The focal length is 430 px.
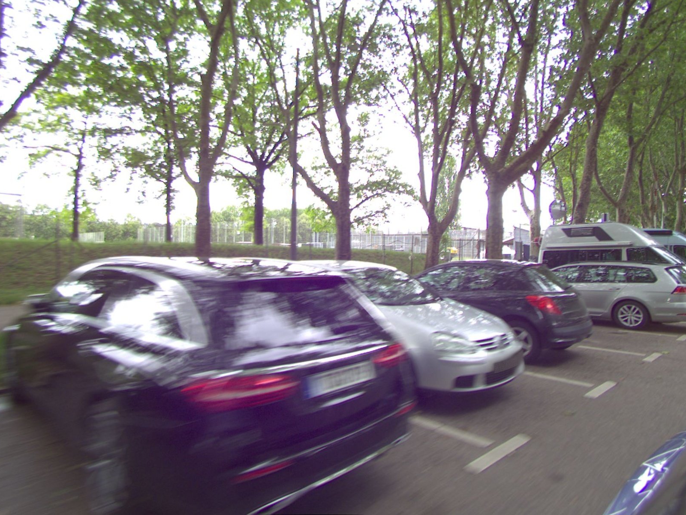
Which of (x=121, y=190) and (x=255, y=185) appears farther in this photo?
(x=255, y=185)

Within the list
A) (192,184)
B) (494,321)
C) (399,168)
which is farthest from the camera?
(399,168)

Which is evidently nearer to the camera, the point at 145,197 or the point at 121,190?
the point at 121,190

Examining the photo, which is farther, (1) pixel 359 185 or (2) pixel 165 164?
(1) pixel 359 185

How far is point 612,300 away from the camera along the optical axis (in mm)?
9887

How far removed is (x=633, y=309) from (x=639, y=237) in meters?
5.50

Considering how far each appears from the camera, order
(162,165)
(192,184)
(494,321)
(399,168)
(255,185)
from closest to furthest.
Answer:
1. (494,321)
2. (192,184)
3. (162,165)
4. (255,185)
5. (399,168)

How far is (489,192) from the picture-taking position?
45.8 ft

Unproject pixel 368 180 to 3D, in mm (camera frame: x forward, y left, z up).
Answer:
(35131, -2007, 6122)

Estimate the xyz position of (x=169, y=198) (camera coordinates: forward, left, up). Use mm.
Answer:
(22462, 9396, 3084)

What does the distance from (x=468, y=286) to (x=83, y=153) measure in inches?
1004

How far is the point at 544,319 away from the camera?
20.2ft

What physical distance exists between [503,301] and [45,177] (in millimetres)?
29186

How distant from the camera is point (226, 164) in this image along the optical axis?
104 ft

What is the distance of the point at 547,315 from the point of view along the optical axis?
6167 mm

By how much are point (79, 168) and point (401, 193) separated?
958 inches

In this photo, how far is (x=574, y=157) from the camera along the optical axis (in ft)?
118

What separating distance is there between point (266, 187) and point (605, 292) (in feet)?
80.2

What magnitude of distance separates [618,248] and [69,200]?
1048 inches

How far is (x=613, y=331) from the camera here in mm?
9013

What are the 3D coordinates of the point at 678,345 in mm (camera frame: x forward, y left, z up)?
(7570, -5611, -1420)

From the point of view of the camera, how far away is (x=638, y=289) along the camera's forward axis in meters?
9.55

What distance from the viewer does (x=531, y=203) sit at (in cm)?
3408
